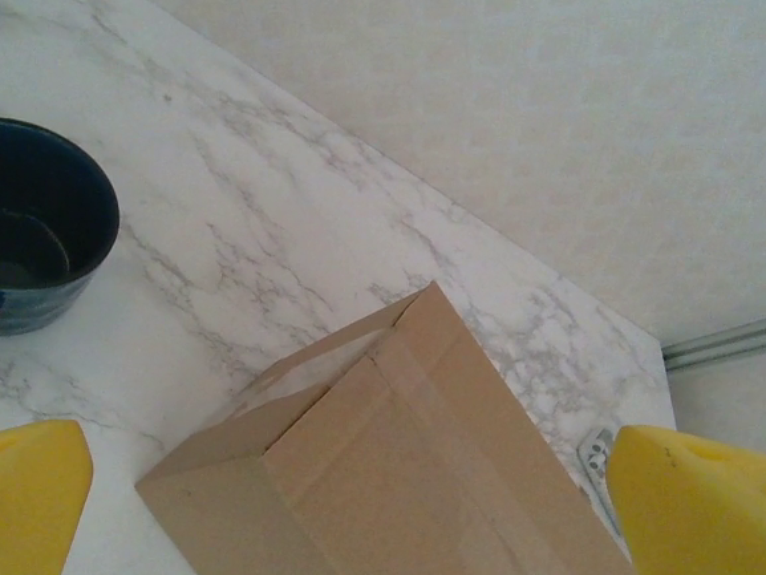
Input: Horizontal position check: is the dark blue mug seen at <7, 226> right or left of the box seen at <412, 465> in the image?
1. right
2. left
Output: 2. left
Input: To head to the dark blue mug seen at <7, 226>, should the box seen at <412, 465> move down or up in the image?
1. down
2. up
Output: 2. up
